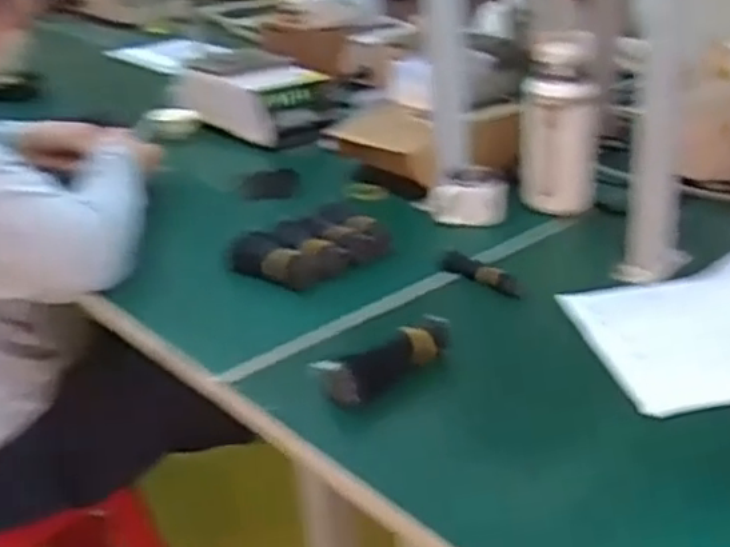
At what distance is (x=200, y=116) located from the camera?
1.435 metres

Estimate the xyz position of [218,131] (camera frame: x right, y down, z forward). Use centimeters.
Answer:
(-23.4, -24.1, 148.1)

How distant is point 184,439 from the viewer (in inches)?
46.73

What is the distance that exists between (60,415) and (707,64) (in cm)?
94.2

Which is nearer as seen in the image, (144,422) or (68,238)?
(68,238)

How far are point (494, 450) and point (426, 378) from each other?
9.5 centimetres

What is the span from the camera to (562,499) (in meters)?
0.686

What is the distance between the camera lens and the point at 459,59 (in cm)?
102.0

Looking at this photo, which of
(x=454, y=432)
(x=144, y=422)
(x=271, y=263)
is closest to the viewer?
(x=454, y=432)

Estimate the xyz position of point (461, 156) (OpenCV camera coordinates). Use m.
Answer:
(0.128, -0.149, 1.055)

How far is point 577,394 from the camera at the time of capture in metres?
0.709

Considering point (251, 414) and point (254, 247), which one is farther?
point (254, 247)

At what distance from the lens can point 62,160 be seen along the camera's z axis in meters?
1.185

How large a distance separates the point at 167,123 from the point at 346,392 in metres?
0.858

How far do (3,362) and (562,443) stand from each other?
0.689m

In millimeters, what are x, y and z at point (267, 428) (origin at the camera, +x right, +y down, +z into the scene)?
(-74, 128, 707)

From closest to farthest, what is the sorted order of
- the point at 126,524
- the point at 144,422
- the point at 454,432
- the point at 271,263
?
the point at 454,432 < the point at 271,263 < the point at 144,422 < the point at 126,524

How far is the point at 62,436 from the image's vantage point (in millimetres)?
1118

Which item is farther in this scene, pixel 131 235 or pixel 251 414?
pixel 131 235

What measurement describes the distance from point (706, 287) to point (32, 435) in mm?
821

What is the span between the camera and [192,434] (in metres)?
1.193

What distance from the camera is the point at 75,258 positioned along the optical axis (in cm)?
95.8

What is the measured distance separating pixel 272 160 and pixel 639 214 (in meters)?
0.666
